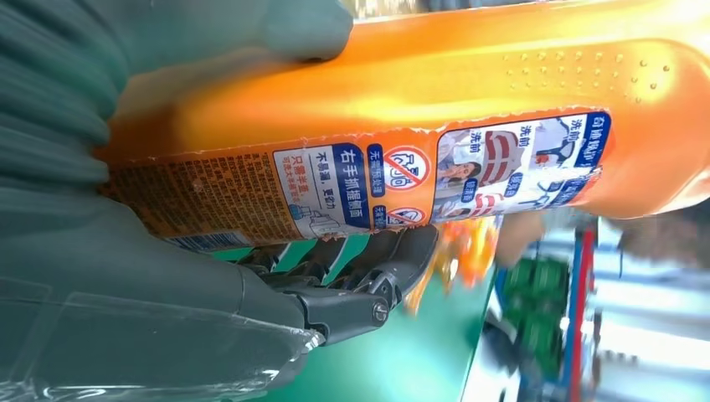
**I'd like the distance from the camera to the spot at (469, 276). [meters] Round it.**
0.6m

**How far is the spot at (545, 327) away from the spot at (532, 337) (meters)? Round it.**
0.1m

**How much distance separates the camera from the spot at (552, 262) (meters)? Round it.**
2.6m

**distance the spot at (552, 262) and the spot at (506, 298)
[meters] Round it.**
0.4m

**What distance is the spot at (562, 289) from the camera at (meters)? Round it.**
2.5m

